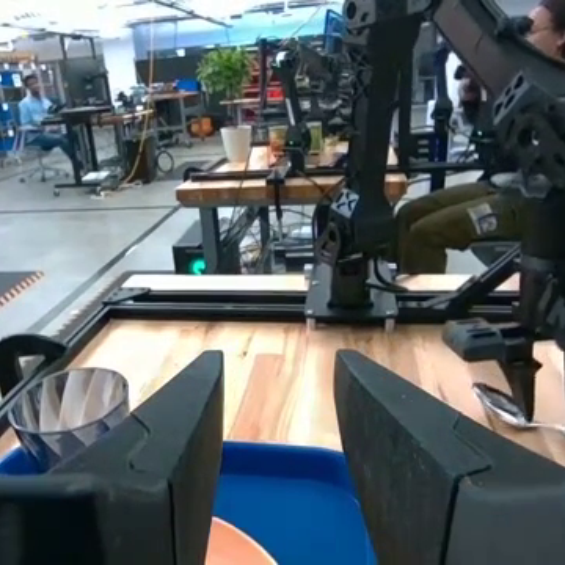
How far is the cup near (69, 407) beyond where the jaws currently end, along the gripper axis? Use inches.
10.4
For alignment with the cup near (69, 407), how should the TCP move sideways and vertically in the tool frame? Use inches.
left 6.0, then down 7.2
